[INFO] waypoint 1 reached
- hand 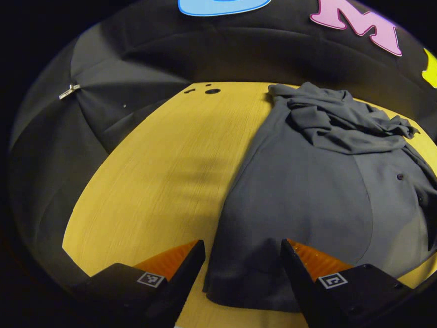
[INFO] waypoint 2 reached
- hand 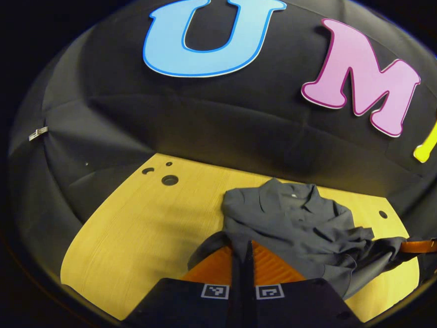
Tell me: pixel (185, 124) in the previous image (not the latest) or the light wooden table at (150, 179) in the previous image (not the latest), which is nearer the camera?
the light wooden table at (150, 179) in the previous image (not the latest)
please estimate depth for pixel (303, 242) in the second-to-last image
approximately 13.8 centimeters
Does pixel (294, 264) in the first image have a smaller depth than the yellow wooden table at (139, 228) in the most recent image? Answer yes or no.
yes
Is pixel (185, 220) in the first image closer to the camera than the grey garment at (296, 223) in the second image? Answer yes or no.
yes
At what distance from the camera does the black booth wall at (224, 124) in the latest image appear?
approximately 40.2 centimeters
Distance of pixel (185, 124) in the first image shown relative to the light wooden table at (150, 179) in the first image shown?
approximately 17.0 centimeters
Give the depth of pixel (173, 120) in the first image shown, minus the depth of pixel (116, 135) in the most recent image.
-13.9 centimeters
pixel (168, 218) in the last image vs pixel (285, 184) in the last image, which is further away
pixel (285, 184) in the last image
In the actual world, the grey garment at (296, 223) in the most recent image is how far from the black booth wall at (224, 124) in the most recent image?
approximately 34.4 centimeters
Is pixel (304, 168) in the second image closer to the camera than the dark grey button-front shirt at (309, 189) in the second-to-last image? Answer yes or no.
no
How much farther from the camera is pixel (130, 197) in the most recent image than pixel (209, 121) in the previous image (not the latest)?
6.7 centimeters
